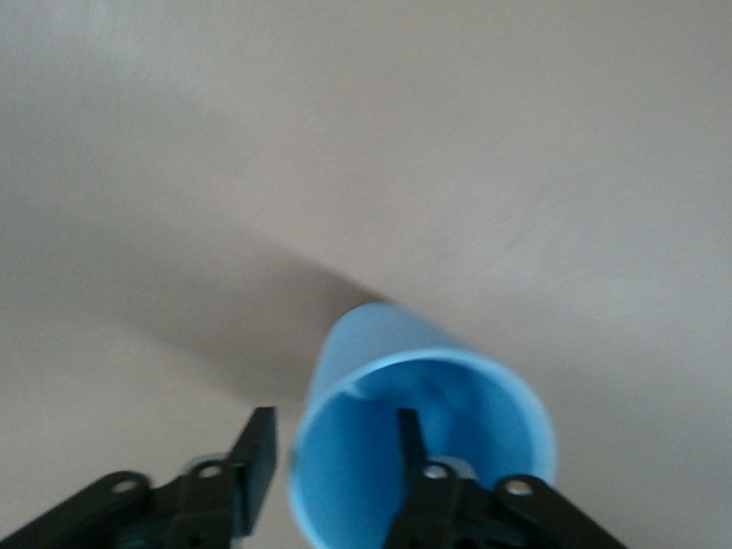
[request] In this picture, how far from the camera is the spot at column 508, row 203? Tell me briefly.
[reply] Looks like 228mm.
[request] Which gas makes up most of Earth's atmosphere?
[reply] Nitrogen
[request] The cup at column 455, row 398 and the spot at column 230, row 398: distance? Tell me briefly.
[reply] Straight line: 113mm.
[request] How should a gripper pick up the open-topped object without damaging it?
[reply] Pinch its wall gently with one finger inside and one outside, without squeezing too hard.
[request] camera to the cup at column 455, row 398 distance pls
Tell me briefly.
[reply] Roughly 216mm.
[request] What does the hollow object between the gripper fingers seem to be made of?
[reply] Probably plastic
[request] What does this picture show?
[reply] A blue cup sits on a plain greyish surface, with two black gripper fingers reaching toward it from the bottom of the view.
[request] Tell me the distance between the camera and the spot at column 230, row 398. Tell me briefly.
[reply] Depth: 236mm.
